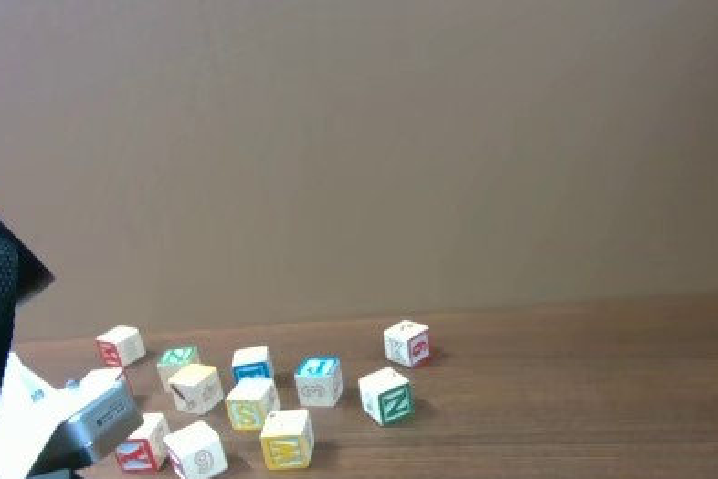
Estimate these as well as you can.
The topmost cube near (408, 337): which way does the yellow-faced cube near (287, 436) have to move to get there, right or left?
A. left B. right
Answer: B. right
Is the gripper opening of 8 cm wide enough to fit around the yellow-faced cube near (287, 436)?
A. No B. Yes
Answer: B. Yes
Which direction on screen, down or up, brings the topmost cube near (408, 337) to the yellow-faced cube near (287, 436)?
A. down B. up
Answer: A. down
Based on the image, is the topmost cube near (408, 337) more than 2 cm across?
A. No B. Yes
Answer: B. Yes
